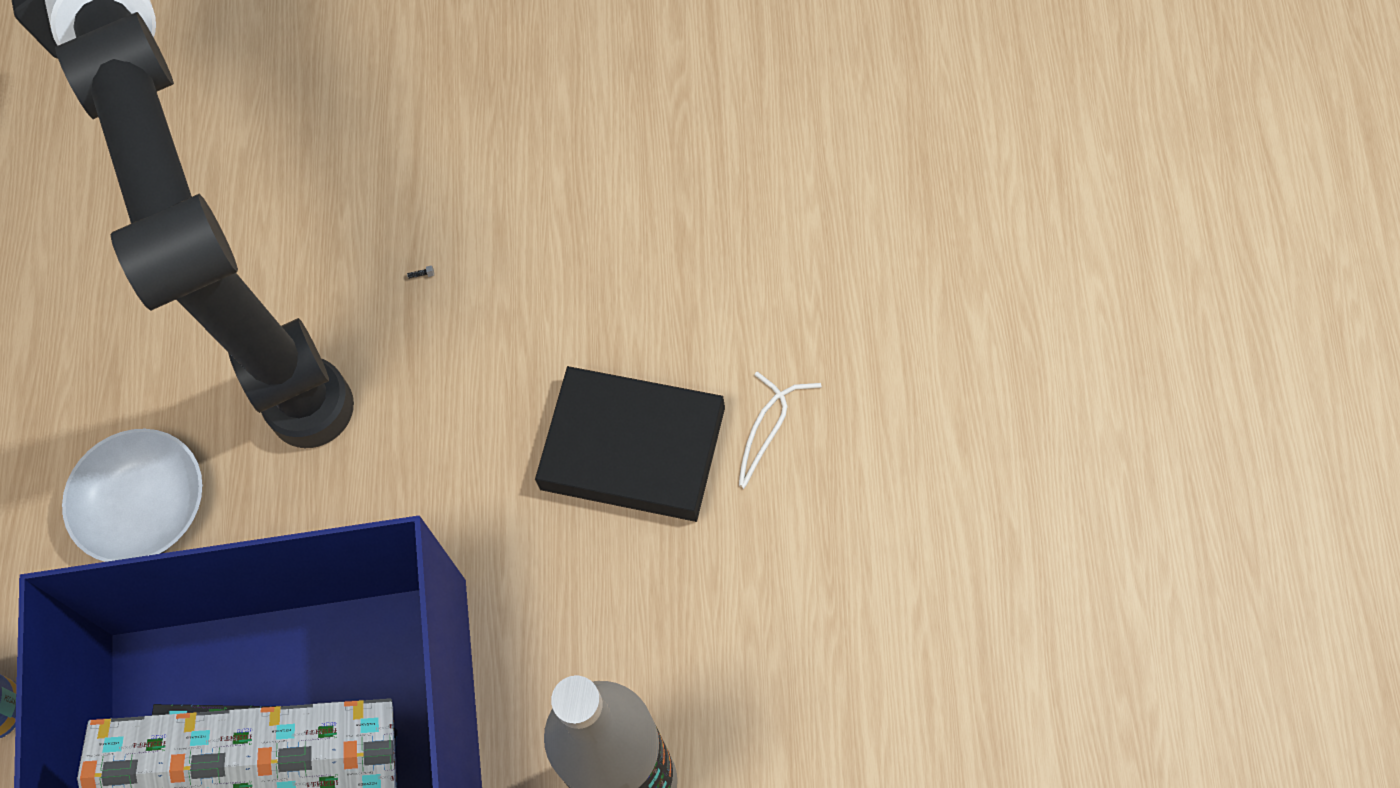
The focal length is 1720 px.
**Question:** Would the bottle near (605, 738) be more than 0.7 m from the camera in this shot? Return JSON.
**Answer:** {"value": true}

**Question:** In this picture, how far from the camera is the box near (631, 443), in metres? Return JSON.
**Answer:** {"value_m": 1.42}

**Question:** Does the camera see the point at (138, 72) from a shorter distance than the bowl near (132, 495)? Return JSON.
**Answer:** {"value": true}

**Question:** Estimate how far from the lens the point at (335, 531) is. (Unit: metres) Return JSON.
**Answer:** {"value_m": 1.26}

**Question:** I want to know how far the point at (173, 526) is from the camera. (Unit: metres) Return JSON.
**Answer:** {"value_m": 1.45}

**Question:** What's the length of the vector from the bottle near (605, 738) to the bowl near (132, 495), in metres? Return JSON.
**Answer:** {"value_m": 0.56}

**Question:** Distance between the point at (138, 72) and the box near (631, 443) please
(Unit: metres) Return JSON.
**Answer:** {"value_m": 0.48}

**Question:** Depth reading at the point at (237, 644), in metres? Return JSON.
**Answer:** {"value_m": 1.41}

